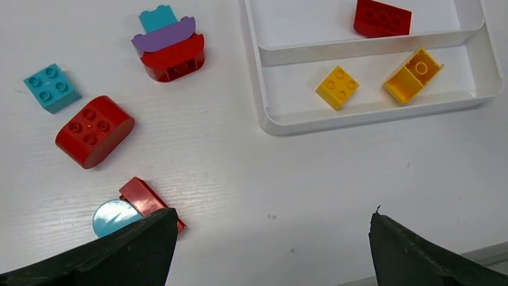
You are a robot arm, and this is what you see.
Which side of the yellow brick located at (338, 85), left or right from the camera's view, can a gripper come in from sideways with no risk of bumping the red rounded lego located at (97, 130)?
right
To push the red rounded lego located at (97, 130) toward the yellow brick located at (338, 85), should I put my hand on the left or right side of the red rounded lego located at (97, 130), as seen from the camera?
left
